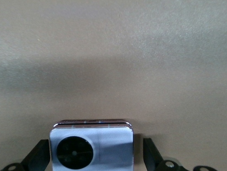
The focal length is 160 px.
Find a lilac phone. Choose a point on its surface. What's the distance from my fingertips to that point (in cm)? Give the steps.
Where the fingertips would meet: at (96, 141), depth ≈ 16.4 cm
Lilac phone: at (91, 151), depth ≈ 13.7 cm
Ahead = object depth - fingertip depth = 13.7 - 16.4 = -2.7 cm
Right of the fingertips ≈ -0.2 cm
Down from the fingertips ≈ -0.2 cm
Straight-line distance = √(ahead² + right² + down²) = √((-2.7)² + (-0.2)² + (-0.2)²) = 2.7 cm
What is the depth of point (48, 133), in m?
0.154
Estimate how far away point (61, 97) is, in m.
0.148
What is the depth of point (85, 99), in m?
0.148
